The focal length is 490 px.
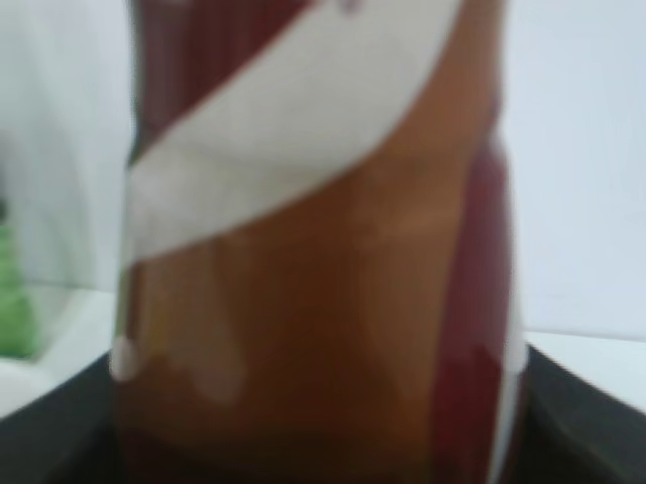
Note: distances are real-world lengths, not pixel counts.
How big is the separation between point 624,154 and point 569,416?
26.9 cm

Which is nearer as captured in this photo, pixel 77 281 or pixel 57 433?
pixel 57 433

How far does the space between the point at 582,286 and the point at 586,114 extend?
0.120 metres

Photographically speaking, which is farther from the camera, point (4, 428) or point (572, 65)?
point (572, 65)

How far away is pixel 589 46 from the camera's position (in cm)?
26.1

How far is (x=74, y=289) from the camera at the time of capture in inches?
13.55

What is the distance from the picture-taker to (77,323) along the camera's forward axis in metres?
0.322

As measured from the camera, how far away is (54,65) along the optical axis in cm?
29.5

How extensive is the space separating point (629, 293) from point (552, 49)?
17.5 centimetres

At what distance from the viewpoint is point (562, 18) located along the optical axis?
0.839 feet

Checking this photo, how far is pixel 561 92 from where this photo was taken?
0.901 ft

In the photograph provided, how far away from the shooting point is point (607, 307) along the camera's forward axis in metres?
0.338

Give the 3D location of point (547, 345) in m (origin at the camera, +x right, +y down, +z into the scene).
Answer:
(0.149, 0.082, 0.335)

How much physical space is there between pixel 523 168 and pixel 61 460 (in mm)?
290

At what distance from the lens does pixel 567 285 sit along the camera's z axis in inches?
13.24

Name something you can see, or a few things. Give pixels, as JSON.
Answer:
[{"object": "coffee", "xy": [314, 252]}]

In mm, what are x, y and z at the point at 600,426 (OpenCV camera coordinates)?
(37, 27, 67)

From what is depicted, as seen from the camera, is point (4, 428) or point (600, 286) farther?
point (600, 286)
